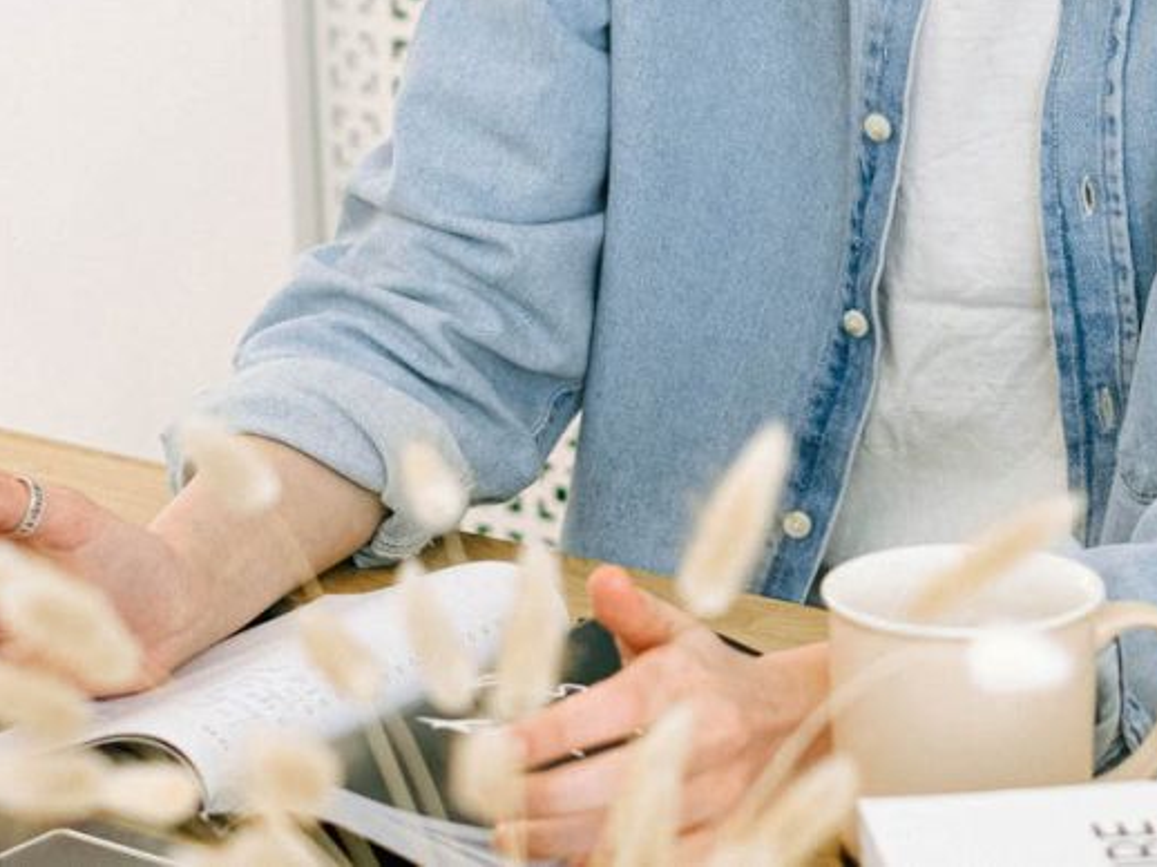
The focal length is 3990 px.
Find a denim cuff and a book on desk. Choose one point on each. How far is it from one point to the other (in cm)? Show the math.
Denim cuff: pixel (329, 434), depth ≈ 162.1 cm
Book on desk: pixel (320, 711), depth ≈ 140.9 cm
Offset in the image plane ≈ 9.2 cm
Depth offset = 162.1 − 140.9 = 21.2 cm
Distance = √(offset in the image plane² + depth offset²) = √(9.2² + 21.2²) = 23.1 cm
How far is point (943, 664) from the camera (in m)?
1.25
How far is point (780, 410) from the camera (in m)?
1.81
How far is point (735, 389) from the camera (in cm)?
182.7
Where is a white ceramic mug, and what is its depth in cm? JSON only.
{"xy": [954, 693], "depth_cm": 125.5}
